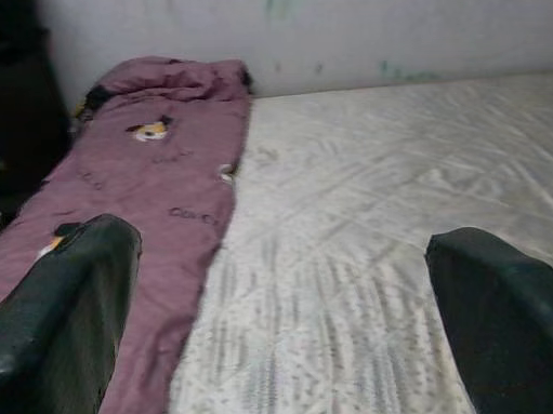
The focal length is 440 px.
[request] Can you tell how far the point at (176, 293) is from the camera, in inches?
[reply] The point at (176, 293) sits about 24.7 in away.
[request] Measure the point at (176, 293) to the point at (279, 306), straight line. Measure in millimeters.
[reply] I'd say 150 mm.
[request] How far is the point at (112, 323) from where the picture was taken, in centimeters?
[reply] Roughly 8.2 cm from the viewpoint.
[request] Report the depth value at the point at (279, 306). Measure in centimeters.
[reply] I'd estimate 63.4 cm.
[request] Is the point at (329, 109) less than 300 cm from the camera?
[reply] yes
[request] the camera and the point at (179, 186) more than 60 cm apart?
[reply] yes
